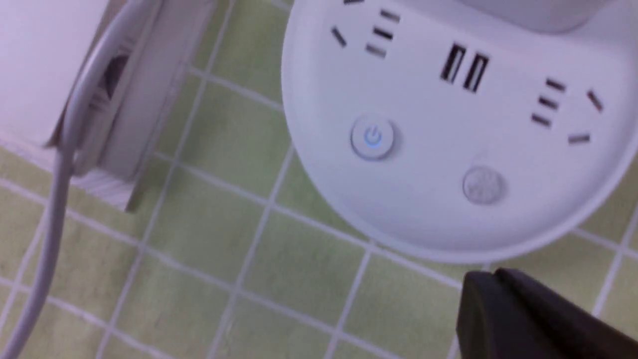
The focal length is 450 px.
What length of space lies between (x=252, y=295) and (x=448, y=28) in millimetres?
140

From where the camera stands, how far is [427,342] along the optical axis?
0.201 metres

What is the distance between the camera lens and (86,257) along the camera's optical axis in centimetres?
21.0

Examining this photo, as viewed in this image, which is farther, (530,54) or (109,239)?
(109,239)

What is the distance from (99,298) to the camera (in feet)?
0.688

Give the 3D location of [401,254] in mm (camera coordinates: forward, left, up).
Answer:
(201, -37, -31)

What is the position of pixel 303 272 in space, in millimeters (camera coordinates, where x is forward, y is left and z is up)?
(204, 7, -40)

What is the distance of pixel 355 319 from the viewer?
0.666ft

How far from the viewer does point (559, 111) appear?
0.552 feet

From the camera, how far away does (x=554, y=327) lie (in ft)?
0.308

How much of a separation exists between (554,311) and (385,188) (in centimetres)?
8.5

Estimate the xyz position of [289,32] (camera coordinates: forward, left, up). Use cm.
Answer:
(17.9, 1.2, 6.0)

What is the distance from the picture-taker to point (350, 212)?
177 mm

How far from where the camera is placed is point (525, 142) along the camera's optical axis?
16.9 cm

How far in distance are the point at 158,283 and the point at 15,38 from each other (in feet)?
0.377

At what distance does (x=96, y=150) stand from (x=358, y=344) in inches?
5.60

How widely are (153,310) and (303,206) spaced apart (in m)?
0.084

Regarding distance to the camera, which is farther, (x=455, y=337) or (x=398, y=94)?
(x=455, y=337)

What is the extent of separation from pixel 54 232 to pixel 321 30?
0.448 feet

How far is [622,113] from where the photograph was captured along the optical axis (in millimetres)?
167

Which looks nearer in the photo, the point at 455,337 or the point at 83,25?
the point at 83,25
